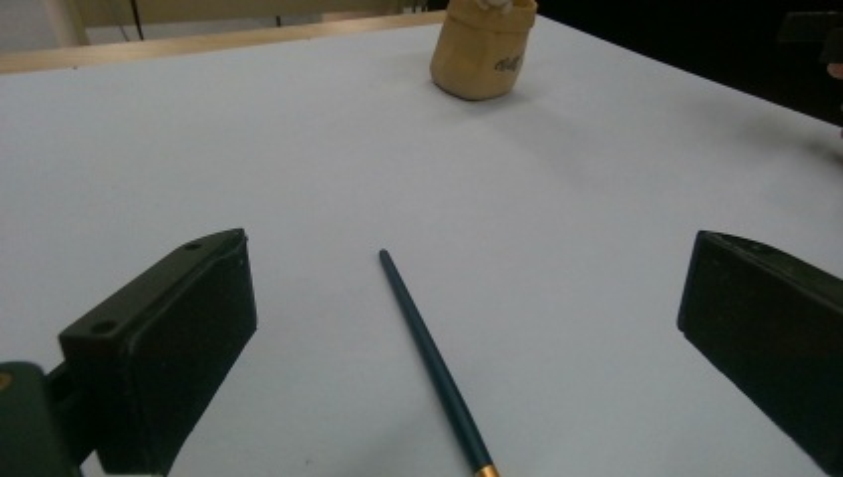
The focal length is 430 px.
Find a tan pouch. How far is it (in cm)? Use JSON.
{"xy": [478, 54], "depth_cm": 35.2}
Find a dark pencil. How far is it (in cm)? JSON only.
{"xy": [476, 452], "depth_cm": 14.5}
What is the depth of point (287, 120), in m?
0.308
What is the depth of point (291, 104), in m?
0.326
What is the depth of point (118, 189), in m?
0.226
